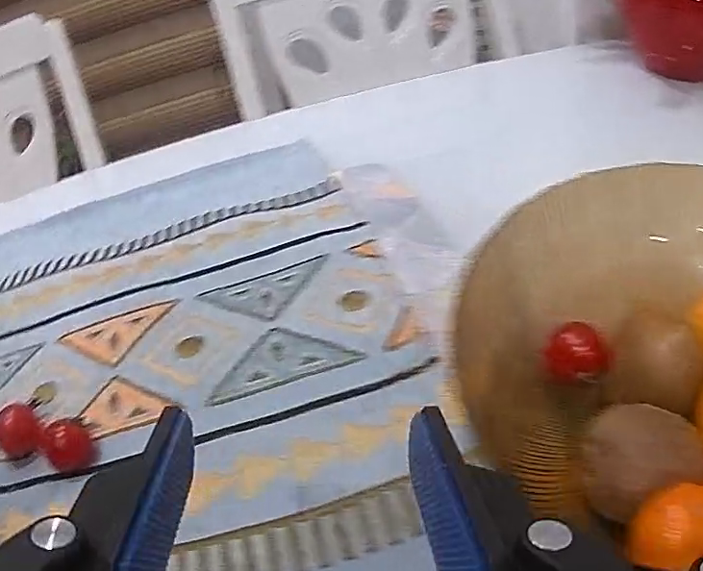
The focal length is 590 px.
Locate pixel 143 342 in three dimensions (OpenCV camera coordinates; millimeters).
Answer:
(-127, 36, 347)

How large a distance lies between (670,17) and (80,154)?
705 mm

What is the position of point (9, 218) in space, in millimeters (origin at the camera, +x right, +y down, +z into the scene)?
(-351, -69, 537)

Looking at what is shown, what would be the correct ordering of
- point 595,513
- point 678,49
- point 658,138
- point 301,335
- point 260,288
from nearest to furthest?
point 595,513 → point 301,335 → point 260,288 → point 658,138 → point 678,49

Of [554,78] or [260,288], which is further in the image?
[554,78]

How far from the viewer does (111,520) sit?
0.08 m

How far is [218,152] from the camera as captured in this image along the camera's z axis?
56.5 cm

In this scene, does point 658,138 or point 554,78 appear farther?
point 554,78

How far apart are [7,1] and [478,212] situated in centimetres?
166.7

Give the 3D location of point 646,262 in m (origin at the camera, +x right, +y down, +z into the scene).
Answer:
(0.175, -0.013, 0.321)

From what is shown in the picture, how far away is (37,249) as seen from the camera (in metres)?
0.47

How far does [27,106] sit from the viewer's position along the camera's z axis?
647mm

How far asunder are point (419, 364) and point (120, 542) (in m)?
0.24

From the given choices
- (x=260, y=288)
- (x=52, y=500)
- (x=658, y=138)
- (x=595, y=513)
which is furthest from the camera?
(x=658, y=138)

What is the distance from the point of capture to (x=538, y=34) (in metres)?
0.74

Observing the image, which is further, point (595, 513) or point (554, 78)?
point (554, 78)

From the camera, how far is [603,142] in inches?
19.05

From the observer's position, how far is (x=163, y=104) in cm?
173.4

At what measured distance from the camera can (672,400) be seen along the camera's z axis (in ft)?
0.79

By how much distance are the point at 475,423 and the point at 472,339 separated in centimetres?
4.7

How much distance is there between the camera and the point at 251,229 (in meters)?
0.41

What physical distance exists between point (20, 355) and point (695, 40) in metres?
0.68

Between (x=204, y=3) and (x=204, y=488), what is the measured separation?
1676mm
